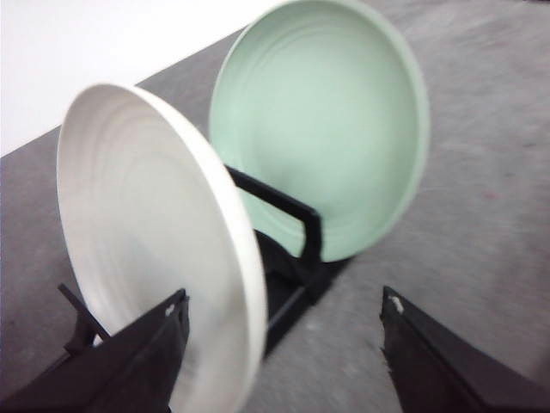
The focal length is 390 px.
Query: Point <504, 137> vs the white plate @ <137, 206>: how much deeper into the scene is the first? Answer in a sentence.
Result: The gap is 17.4cm.
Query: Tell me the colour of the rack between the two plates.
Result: The rack is black.
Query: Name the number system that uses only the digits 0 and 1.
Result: Binary
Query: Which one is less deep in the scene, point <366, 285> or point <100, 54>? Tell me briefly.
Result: Going with point <366, 285>.
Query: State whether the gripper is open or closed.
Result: It is open.
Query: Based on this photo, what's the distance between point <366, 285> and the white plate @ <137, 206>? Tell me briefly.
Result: Straight line: 18.6cm.
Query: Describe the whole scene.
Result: A white plate and a pale green plate stand upright in a black rack on a dark grey surface. Two dark gripper fingers reach in from the bottom of the view, and the top left corner is bright white.
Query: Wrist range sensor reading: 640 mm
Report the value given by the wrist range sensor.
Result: The wrist range sensor reads 640 mm.
